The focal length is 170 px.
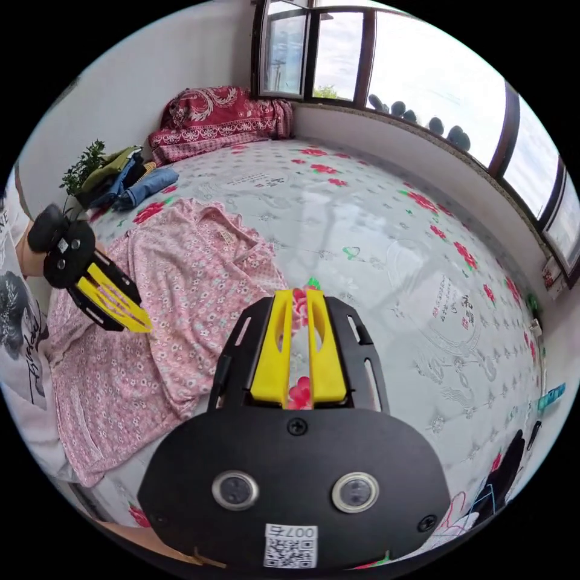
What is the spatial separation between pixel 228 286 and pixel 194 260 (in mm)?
89

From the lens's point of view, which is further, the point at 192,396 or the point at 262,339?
the point at 192,396

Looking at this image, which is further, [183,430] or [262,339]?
[262,339]

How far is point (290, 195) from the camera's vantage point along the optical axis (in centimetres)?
44.9

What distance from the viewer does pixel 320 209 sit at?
0.415 m

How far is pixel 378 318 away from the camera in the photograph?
258 millimetres

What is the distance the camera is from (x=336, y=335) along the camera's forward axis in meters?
0.082

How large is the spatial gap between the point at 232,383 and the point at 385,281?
1.061 ft

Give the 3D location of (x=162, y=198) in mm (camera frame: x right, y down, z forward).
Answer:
(-461, -351, 439)

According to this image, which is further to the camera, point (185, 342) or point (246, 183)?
point (246, 183)

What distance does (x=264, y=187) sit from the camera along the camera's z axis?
47.4cm

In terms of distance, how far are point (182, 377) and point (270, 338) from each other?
0.170 m

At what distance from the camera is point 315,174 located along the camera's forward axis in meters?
0.570

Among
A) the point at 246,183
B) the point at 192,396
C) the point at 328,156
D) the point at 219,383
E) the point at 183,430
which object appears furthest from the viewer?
the point at 328,156

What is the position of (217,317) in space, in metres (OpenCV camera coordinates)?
(-0.100, 0.027, 0.215)

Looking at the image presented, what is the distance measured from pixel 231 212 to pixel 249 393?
1.422ft

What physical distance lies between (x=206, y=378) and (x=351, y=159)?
1.211 meters

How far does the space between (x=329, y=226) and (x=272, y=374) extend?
38.1 centimetres

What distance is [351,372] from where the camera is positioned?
6.5 cm

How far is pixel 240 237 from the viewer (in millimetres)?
318

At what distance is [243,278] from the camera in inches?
9.48

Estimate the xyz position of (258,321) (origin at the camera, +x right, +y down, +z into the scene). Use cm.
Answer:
(-1.8, 1.3, 9.1)

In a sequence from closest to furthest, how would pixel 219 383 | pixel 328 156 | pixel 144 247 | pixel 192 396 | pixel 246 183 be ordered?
pixel 219 383 → pixel 192 396 → pixel 144 247 → pixel 246 183 → pixel 328 156
